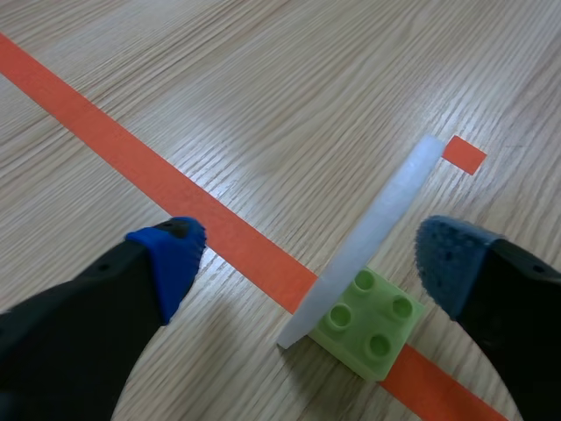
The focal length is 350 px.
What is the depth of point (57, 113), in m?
0.184
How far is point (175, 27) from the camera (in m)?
0.220
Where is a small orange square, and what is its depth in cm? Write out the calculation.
Pixel: (462, 153)
Edge pixels: (447, 144), (480, 165)
Span in pixels = √((480 - 447)² + (165 - 144)²) = 39 px
Physical span ≈ 1.9 cm
Distance from the camera = focal length × physical span / span in pixels = 350 × 1.9 / 39 = 17.1 cm
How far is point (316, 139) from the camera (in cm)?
18.2
